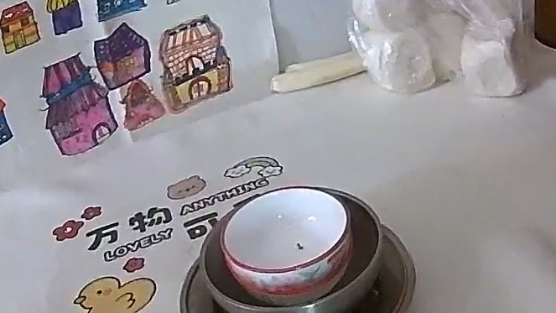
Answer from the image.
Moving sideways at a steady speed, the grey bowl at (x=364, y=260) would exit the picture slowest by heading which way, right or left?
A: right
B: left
B
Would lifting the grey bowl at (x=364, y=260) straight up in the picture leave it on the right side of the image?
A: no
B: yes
B
